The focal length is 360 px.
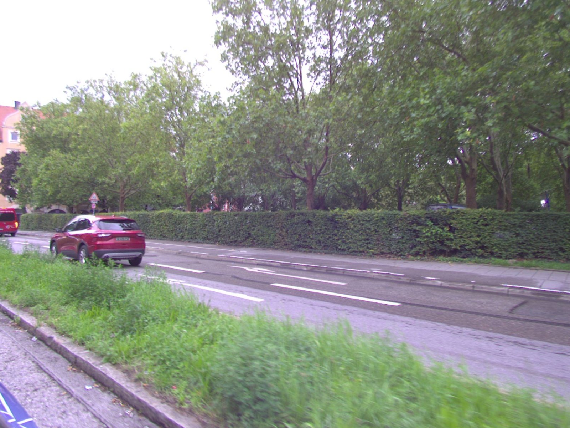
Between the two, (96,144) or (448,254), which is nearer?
(448,254)

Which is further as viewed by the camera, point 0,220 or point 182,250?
point 0,220

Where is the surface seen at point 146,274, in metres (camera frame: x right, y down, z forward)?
(-4.09, 1.73, 10.38)

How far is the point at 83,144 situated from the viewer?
3583cm

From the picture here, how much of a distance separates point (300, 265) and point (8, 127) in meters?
78.0

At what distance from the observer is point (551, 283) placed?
864cm

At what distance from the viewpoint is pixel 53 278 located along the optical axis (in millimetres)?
6730

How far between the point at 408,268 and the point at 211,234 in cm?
1224

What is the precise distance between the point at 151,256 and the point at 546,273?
1148 cm

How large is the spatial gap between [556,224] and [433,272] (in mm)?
4678

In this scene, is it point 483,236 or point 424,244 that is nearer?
point 483,236

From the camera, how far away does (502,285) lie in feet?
27.5

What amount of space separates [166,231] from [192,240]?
280 cm

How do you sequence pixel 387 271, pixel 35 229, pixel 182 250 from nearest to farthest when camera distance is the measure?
pixel 387 271, pixel 182 250, pixel 35 229

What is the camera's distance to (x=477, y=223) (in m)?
12.4

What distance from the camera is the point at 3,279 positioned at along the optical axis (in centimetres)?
713

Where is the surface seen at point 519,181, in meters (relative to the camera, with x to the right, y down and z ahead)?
(27.77, -3.77, 42.64)

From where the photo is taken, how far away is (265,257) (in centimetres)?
1449

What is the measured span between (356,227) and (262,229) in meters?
5.10

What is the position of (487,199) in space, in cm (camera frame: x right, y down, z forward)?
(2145, -153, 3811)

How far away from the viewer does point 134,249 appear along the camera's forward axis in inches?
409

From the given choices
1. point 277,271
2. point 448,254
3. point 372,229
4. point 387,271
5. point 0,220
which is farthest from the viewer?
point 0,220

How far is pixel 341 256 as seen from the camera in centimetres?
1481
